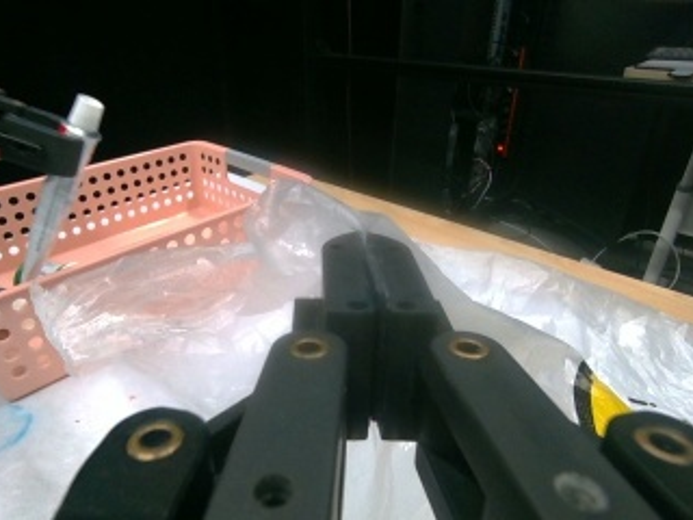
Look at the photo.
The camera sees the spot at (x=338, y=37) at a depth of 1.5 m.
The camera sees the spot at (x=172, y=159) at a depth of 0.5 m.
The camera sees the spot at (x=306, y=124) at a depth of 1.5 m.
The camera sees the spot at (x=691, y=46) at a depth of 1.5 m.
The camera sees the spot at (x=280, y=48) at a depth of 1.4 m.
